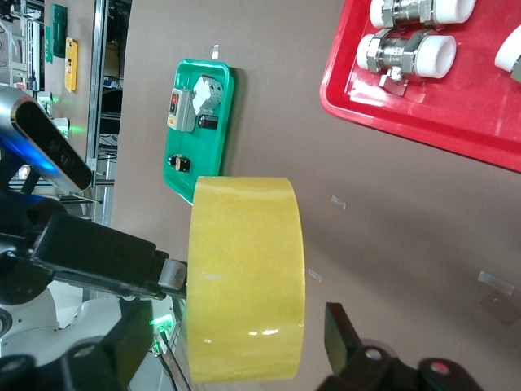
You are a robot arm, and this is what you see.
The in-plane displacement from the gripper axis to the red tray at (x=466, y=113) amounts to 23 centimetres right and 13 centimetres up.
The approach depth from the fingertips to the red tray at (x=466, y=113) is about 18 centimetres.
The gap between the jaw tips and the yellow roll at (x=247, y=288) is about 3 centimetres.
